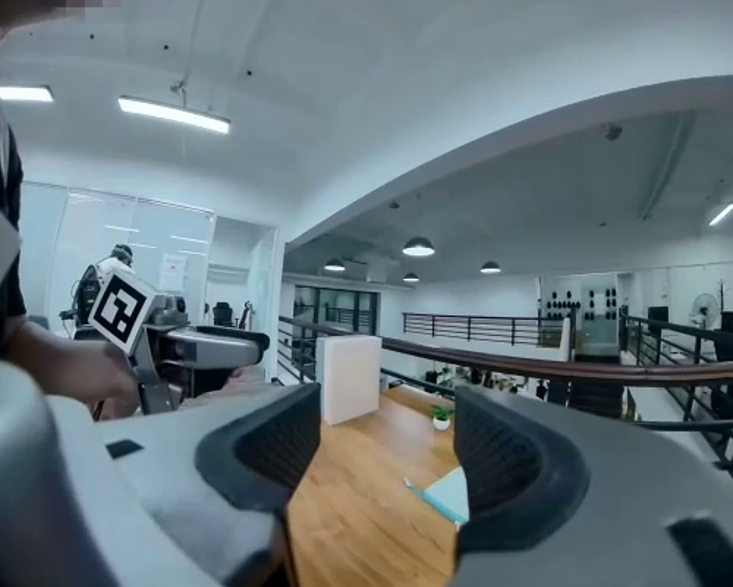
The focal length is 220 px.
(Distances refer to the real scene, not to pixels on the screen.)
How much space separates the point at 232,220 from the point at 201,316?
1.377 m

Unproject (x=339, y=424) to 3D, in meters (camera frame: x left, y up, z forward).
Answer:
(0.111, -0.505, 0.800)

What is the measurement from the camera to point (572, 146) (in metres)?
1.887

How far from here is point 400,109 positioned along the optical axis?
149.5 cm

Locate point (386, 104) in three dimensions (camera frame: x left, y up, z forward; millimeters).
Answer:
(-149, 1761, 1659)

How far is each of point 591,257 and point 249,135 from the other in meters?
7.421

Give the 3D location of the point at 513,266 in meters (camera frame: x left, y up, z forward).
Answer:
(-4.096, 0.709, 5.361)

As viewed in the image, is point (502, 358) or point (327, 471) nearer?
point (327, 471)

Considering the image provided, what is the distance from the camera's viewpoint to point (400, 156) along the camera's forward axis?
144.4 cm

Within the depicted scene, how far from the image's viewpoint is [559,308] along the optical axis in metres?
5.561

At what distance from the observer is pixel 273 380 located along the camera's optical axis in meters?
3.167

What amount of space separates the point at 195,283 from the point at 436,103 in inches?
128.31

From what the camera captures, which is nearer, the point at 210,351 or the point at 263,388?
the point at 210,351

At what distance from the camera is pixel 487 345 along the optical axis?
606.7cm

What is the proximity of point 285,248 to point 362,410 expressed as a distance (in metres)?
3.126

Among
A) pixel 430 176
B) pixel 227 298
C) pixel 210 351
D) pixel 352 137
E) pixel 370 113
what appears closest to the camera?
pixel 210 351

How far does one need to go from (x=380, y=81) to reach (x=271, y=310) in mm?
3225

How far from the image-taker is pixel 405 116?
4.748 ft

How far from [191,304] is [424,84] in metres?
3.469

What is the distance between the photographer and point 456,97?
106.1cm

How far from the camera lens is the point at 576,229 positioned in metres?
3.952

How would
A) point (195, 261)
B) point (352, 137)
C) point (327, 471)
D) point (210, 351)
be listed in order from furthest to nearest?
1. point (195, 261)
2. point (352, 137)
3. point (327, 471)
4. point (210, 351)

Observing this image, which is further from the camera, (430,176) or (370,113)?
(370,113)
